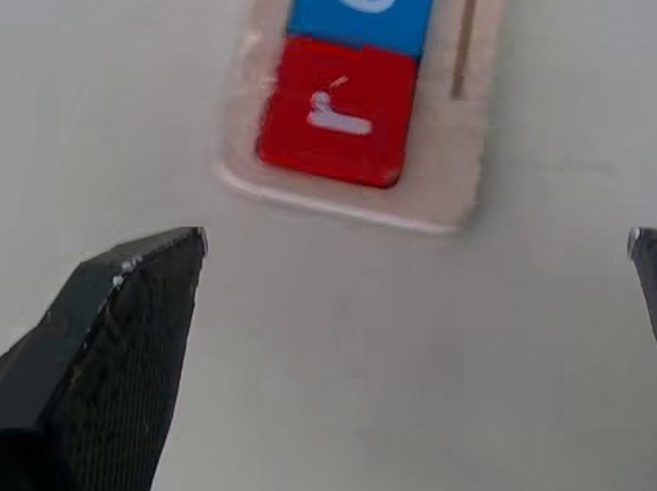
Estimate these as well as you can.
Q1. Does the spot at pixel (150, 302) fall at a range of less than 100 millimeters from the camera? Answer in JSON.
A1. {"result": true}

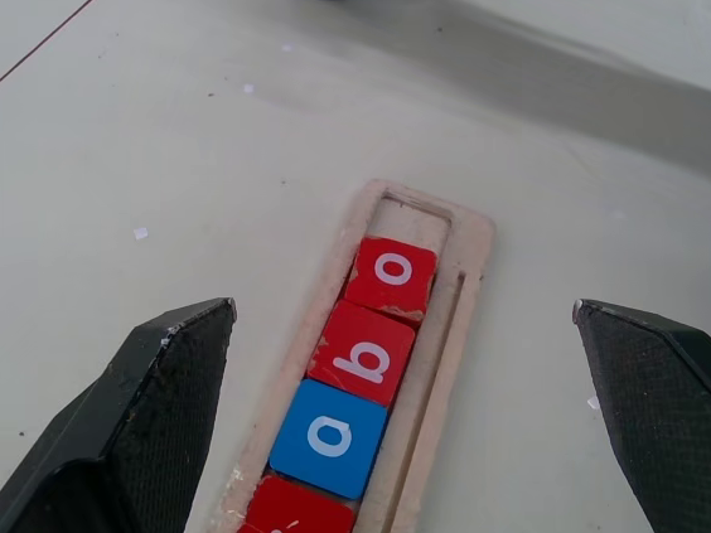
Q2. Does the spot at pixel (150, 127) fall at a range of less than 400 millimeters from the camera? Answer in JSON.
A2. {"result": true}

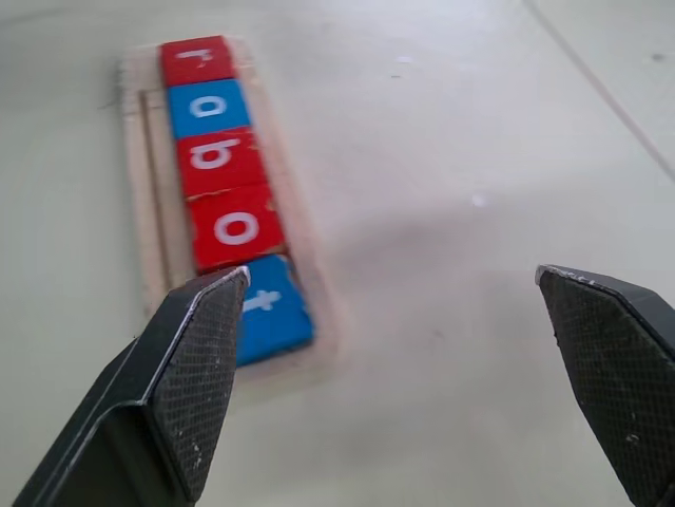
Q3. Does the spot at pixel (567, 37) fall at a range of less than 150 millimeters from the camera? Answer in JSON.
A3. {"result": false}

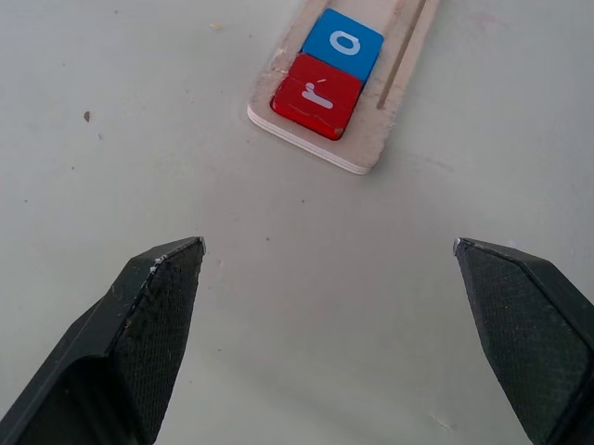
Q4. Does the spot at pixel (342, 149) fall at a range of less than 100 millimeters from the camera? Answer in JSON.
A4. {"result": false}

